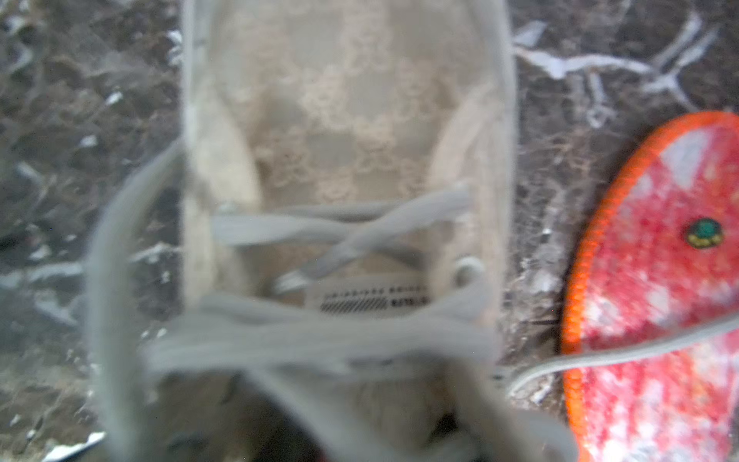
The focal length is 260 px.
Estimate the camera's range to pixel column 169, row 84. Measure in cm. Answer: 10.5 centimeters
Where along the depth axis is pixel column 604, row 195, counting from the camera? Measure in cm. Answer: 11.3 centimeters
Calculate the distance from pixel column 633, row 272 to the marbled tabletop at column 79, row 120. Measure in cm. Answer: 23.5 centimeters
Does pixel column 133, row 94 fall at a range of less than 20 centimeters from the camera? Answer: yep
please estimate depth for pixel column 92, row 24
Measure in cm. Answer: 10.1 centimeters
